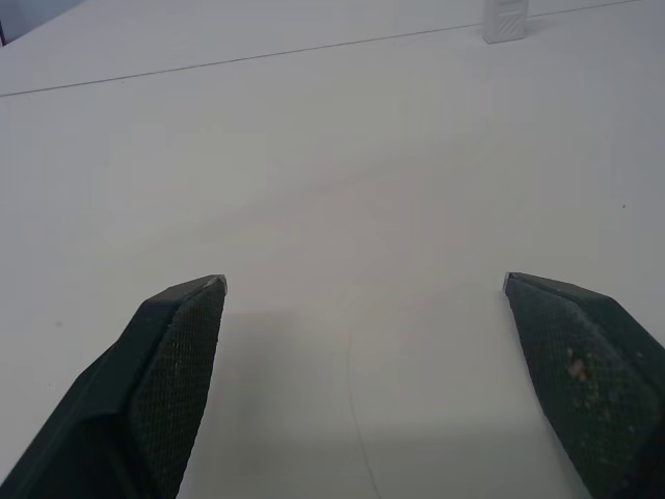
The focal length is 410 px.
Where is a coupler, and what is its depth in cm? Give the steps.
Position in the image: (506, 19)
Edge pixels: (482, 21), (527, 21)
Span in the image = 527 − 482 = 45 px
True span ≈ 2.4 cm
Depth = focal length × true span / span in the image = 410 × 2.4 / 45 = 21.9 cm
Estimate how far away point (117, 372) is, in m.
0.060
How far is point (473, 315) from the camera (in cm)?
10.5
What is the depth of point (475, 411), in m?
0.090
